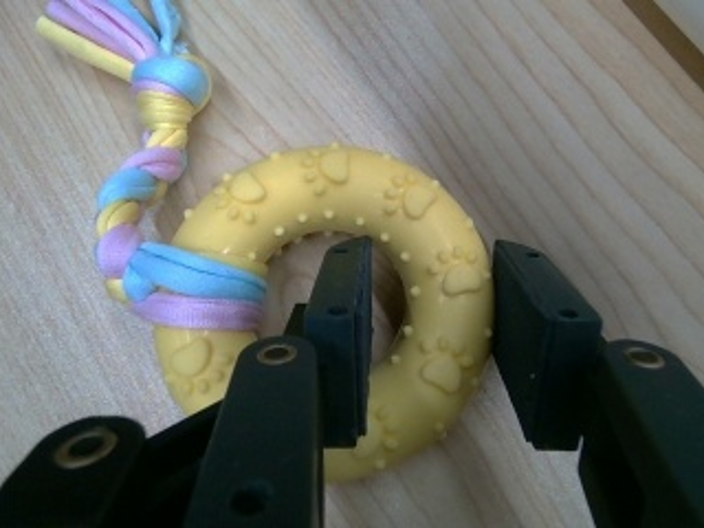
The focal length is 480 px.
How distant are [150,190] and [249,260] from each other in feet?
0.10

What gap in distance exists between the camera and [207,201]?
0.327ft

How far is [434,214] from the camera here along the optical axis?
3.28 inches

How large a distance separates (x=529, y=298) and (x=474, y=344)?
1.4cm

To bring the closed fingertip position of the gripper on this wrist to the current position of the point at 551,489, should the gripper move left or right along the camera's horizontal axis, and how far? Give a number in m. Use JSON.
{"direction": "right", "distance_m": 0.024}

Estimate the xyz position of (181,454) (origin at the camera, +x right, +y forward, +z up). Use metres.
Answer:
(-0.022, 0.063, -0.024)

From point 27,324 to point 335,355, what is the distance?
86mm

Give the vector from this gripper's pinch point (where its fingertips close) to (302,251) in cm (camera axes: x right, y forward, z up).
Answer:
(-3.0, 0.1, 0.9)

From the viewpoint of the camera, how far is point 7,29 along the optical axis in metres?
0.13

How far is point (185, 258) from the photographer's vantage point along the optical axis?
9.4 cm

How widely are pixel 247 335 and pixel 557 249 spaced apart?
0.07 metres

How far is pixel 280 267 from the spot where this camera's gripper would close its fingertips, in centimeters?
3.5

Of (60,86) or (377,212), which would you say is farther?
(60,86)

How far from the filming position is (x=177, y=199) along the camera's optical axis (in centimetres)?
12.0

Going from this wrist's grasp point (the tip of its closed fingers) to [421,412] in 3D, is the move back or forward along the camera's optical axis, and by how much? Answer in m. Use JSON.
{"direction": "back", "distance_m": 0.024}

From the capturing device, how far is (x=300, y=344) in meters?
0.07

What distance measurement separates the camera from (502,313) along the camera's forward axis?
0.269ft

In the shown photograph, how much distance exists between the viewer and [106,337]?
113 millimetres

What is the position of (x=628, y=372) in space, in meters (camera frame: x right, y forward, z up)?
(0.037, 0.061, -0.015)

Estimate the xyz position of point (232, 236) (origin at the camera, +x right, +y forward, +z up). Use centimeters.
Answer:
(-2.3, 9.7, 0.5)

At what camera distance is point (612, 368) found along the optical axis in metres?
0.06

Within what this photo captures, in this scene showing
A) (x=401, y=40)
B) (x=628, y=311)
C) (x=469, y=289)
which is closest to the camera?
(x=469, y=289)

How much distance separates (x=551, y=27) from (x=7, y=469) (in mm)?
168

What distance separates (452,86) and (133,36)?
80mm

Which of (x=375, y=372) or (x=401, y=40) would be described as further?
(x=401, y=40)

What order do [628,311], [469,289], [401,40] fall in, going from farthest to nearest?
[401,40] → [628,311] → [469,289]

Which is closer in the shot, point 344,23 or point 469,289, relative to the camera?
point 469,289
